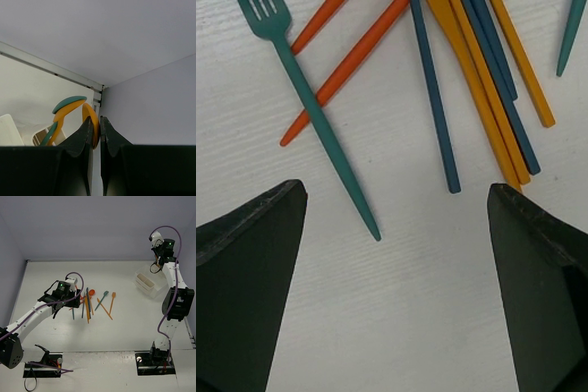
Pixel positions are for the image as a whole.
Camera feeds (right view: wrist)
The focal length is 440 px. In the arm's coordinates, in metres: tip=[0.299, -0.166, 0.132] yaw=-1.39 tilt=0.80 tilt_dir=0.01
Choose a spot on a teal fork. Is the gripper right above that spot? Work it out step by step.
Teal fork: at (308, 98)
Spot straight below the gripper: (369, 149)
Gap right in the picture ≈ -0.035 m
Gap up in the picture ≈ 0.031 m
Picture right, in the arm's axes = (cos(yaw), sin(yaw)) = (cos(-1.39), sin(-1.39)) = (0.180, -0.984)
Picture up, in the arm's axes = (-sin(yaw), cos(yaw)) = (0.984, 0.180)
Move = gap right × picture right + gap up × picture up = -0.035 × (0.180, -0.984) + 0.031 × (0.984, 0.180) = (0.024, 0.040) m
New position = tip + move = (0.299, -0.166) + (0.024, 0.040) = (0.323, -0.126) m
Distance to move = √(0.024² + 0.040²) = 0.047 m
Lined up (within 0.02 m)? 0.047 ≥ 0.02, so no
